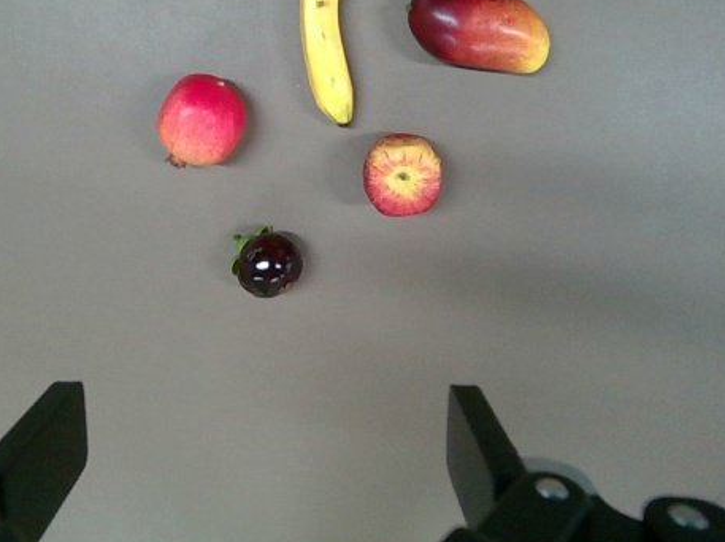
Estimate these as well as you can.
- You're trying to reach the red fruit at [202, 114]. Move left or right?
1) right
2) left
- 2)
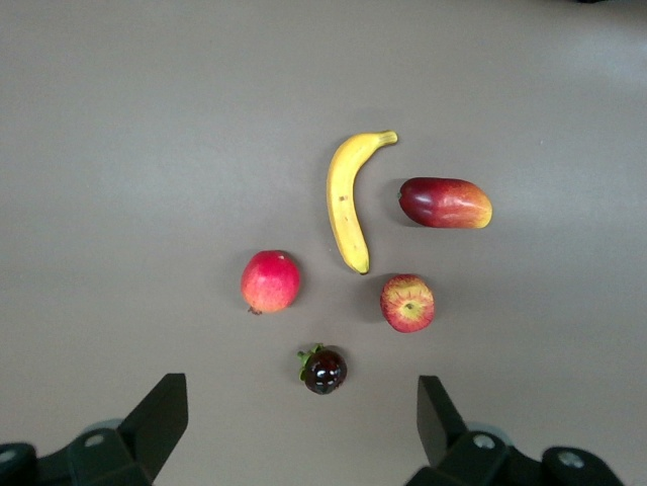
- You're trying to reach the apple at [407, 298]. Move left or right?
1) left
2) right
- 2)
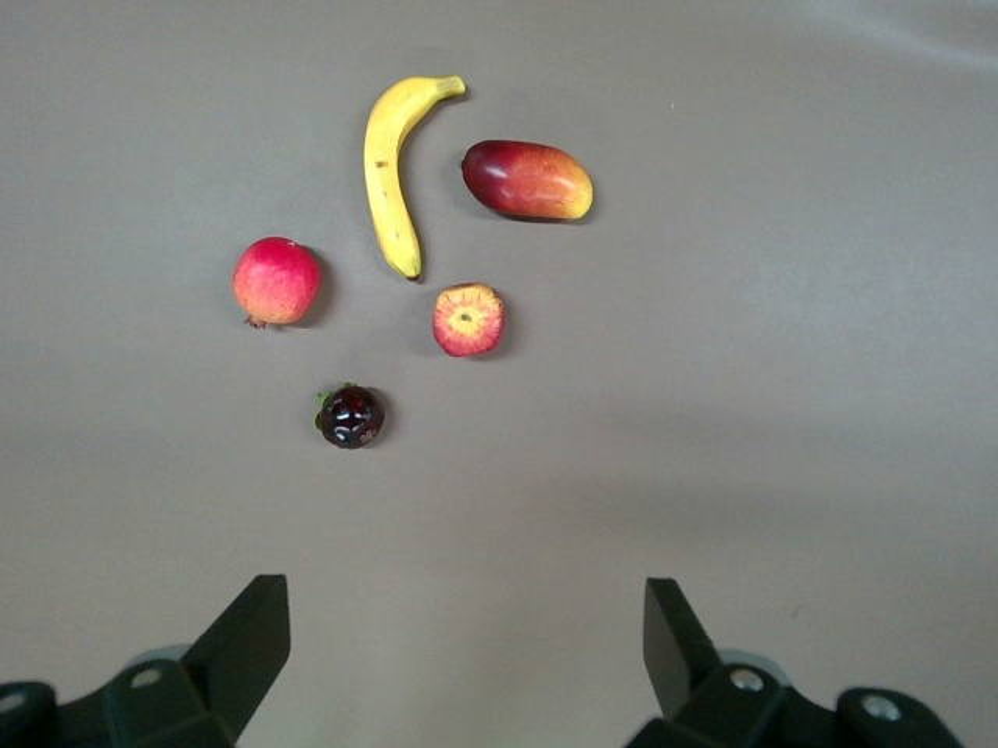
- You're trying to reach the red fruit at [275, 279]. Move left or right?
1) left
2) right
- 1)
